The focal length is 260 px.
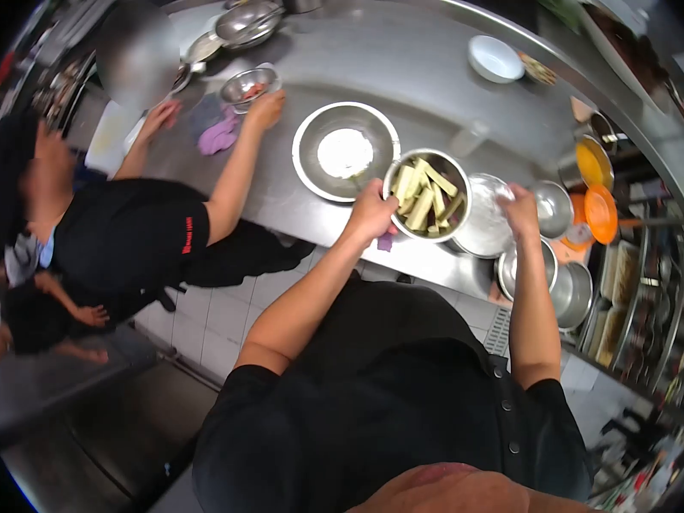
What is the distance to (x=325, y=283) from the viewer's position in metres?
0.393

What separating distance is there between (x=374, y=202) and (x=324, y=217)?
0.295 metres

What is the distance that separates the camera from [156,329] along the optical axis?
1766mm

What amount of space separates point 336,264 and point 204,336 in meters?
1.796

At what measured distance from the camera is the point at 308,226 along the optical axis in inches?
27.14

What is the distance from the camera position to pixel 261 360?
335 mm

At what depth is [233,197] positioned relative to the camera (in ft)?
1.647

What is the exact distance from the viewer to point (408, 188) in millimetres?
463

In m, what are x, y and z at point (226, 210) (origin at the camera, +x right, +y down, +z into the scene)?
(-0.233, -0.091, 0.487)

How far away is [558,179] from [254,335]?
93.7cm

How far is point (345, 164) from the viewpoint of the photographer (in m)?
0.634

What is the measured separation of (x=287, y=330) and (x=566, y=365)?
8.399ft

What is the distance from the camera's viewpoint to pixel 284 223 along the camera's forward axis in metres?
0.695

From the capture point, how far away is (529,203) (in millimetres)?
396

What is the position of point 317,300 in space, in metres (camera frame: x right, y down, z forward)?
(-0.037, 0.066, 0.390)

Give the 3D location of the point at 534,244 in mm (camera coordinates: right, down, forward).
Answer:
(343, -22, 377)

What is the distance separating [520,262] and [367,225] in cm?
29.4

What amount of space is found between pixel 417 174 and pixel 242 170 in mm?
364
